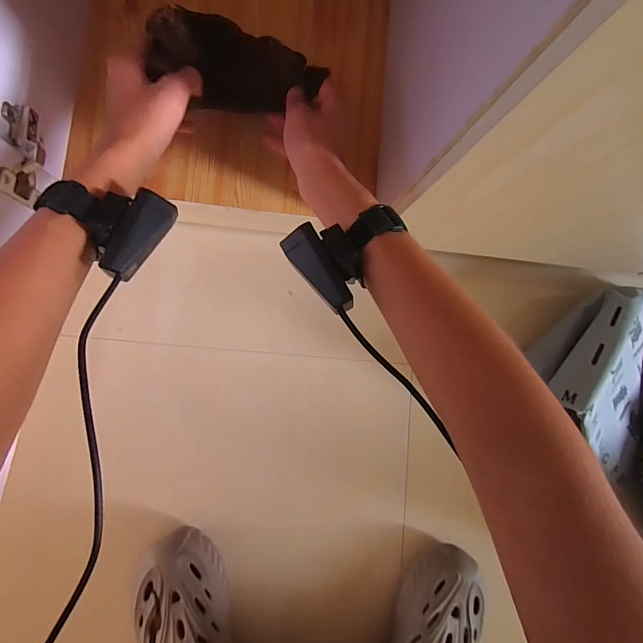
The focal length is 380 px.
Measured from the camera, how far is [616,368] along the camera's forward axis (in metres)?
0.49

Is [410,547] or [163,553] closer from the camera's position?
[163,553]

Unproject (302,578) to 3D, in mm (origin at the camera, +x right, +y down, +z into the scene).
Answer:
(-28, 376, 595)

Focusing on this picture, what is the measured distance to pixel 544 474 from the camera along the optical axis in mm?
197

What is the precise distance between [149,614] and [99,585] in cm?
8.5

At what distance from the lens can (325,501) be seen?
0.63 m

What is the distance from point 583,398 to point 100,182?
1.813 feet

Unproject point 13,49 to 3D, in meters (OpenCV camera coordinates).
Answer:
(-0.274, -0.242, 0.326)

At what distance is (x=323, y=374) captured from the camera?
674 millimetres

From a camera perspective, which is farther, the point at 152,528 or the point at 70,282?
the point at 152,528

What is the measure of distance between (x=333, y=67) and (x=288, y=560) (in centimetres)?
70.2

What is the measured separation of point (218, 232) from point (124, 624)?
0.71 meters

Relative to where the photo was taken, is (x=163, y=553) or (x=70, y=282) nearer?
(x=70, y=282)

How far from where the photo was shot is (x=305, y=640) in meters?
0.56

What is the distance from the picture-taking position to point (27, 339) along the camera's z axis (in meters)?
0.25

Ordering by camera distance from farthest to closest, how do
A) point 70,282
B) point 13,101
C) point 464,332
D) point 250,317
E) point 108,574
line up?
point 250,317 → point 108,574 → point 13,101 → point 70,282 → point 464,332

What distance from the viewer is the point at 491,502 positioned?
0.711 ft

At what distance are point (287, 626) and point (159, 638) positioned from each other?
179 millimetres

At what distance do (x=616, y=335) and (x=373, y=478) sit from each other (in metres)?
0.40

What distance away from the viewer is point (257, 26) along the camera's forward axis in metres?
0.47

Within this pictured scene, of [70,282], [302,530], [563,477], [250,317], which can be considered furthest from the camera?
[250,317]

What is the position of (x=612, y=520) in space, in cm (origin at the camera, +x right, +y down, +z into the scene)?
(13.4, 9.1, 18.4)

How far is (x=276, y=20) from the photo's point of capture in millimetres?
472
